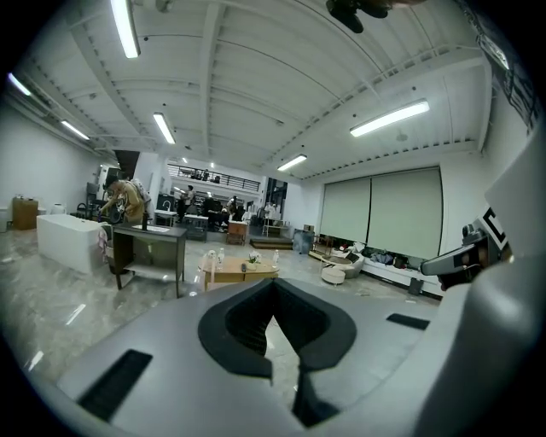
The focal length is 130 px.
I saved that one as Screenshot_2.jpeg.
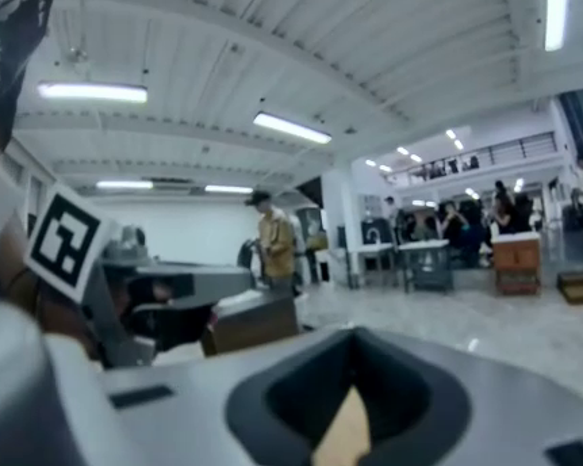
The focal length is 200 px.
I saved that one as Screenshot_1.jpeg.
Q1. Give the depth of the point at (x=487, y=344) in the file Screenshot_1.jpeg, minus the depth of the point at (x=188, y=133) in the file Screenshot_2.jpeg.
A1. -1.61 m

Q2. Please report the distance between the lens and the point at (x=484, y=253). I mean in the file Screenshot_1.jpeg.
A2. 2.09 m

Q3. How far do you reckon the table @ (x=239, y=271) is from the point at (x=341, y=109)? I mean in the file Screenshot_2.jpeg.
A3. 2.61 m

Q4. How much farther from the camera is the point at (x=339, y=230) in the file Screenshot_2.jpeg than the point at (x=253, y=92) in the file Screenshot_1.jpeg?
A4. 1.49 m

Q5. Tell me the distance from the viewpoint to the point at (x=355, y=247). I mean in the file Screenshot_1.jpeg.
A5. 3.94 m

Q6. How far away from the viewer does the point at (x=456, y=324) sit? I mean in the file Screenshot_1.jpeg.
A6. 1.49 m

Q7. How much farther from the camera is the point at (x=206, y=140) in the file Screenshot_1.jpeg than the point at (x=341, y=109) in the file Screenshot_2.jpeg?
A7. 1.61 m

